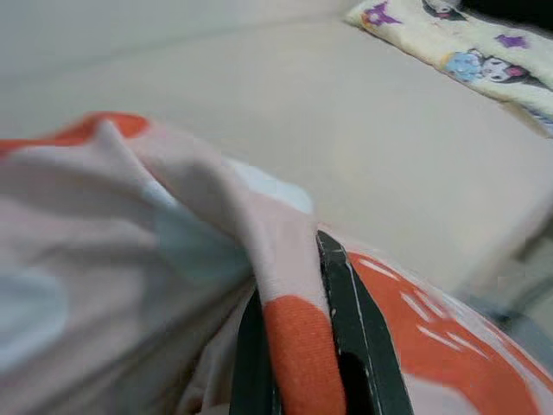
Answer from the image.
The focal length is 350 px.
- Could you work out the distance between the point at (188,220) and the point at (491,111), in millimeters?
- That's roughly 1047 mm.
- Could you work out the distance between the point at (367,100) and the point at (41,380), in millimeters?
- That's roughly 902 mm.
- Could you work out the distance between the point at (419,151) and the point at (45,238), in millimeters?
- That's roughly 831 mm.
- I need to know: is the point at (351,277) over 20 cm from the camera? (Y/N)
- N
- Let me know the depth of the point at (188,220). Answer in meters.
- Maybe 0.098 m.
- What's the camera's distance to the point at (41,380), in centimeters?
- 8.7 cm, roughly.
